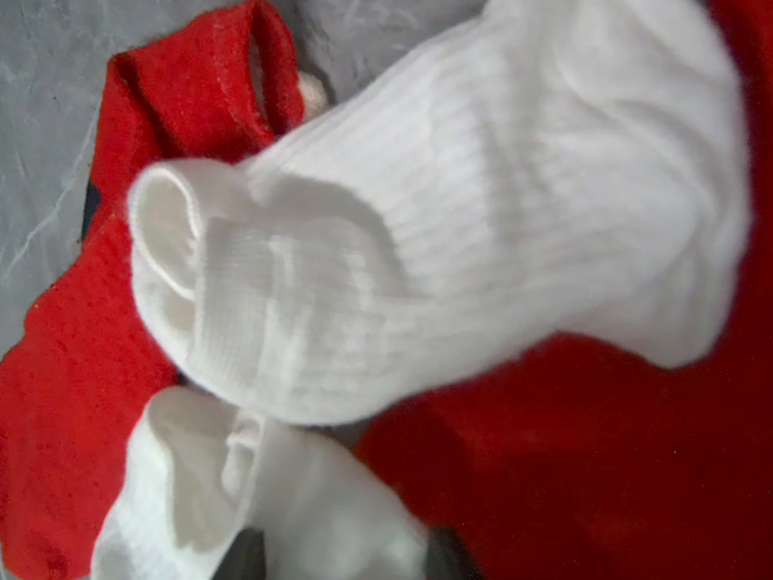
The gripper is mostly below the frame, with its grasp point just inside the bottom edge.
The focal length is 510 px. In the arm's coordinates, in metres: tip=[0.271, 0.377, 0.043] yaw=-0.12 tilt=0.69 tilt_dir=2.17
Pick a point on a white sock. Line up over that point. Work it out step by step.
White sock: pixel (287, 515)
Spot straight below the gripper: (333, 555)
Error right in the image ≈ -0.008 m
Error up in the image ≈ 0.007 m
Image right, in the arm's axes = (cos(yaw), sin(yaw)) = (cos(-0.12), sin(-0.12)) = (0.993, -0.120)
Image up, in the arm's axes = (-sin(yaw), cos(yaw)) = (0.120, 0.993)
Move = error right × image right + error up × image up = -0.008 × (0.993, -0.120) + 0.007 × (0.120, 0.993) = (-0.007, 0.008) m
New position = tip + move = (0.271, 0.377) + (-0.007, 0.008) = (0.264, 0.385) m
Length of the move = √((-0.007)² + 0.008²) = 0.011 m
Already lined up (within 0.02 m)? 0.011 < 0.02, so yes
